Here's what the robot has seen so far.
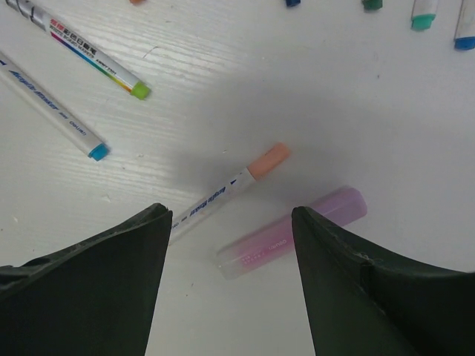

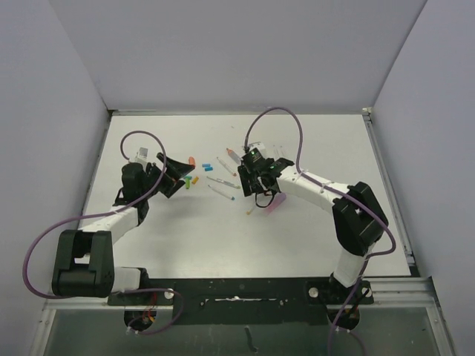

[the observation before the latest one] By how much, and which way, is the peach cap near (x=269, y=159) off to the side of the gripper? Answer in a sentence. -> The arm's lateral step to align the jaws with the peach cap near (x=269, y=159) is 2.6 cm right.
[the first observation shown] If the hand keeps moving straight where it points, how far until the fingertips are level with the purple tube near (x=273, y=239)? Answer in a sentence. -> The forward distance from the fingertips along the approach axis to the purple tube near (x=273, y=239) is 2.2 cm.
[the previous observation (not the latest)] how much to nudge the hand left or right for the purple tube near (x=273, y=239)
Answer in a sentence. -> The lateral shift required before the jaws line up with the purple tube near (x=273, y=239) is 3.1 cm right.
